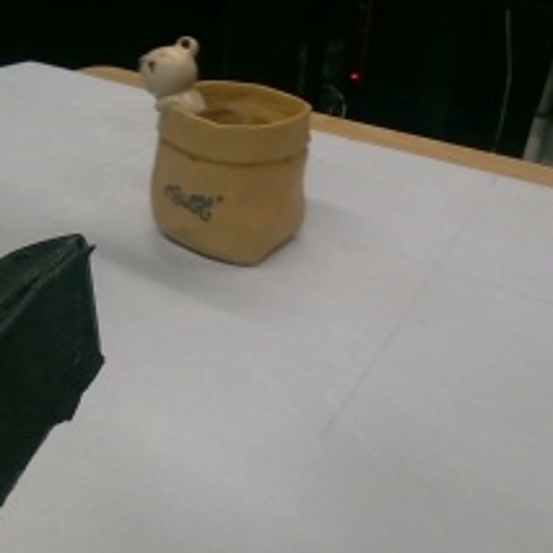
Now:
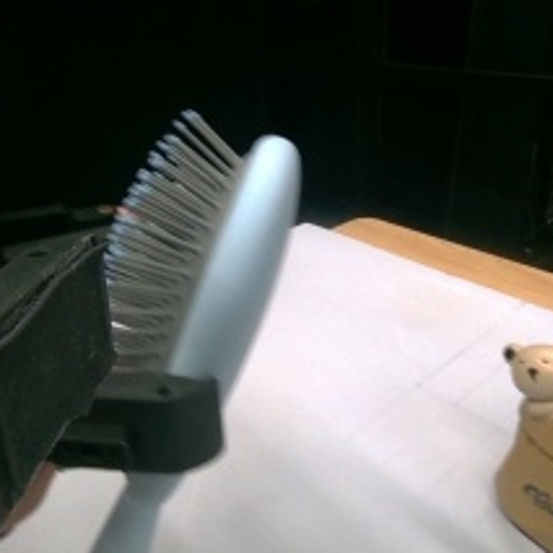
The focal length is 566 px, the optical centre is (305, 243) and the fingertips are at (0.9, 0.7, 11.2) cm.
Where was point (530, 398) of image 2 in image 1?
[158, 97]
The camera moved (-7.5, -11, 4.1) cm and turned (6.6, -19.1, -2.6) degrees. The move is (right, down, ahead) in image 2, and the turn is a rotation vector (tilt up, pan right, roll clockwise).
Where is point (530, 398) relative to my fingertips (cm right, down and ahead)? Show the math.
In image 1: (158, 97)
Lens distortion: small
Without the rotation = (158, 97) rotated by (-6.6, 19.1, 2.6) degrees = (356, 166)
Shift in y = 166 − 398 = -232 px
Pixels from centre = 166 − 243 = -77 px
Depth = (focal length × move down − pixels from centre × move ahead) / shift = (566 × (-11) − (-77) × 4.1) / (-232) = (-6226 − (-315.7)) / (-232) = -5910.3 / (-232) = 25.5 cm
Right of the camera = (x − centre x) × depth / focal length = (530 − 305) × 25.5 / 566 = 10.1 cm
Down from the camera = (y − centre y) × depth / focal length = (398 − 243) × 25.5 / 566 = 7.0 cm
From the fingertips = (right, down, depth) − fingertips = (10.1, 7.0, 25.5) − (0.9, 0.7, 11.2) = (9.2, 6.3, 14.3) cm
Would closing now pinch that exact spot? no
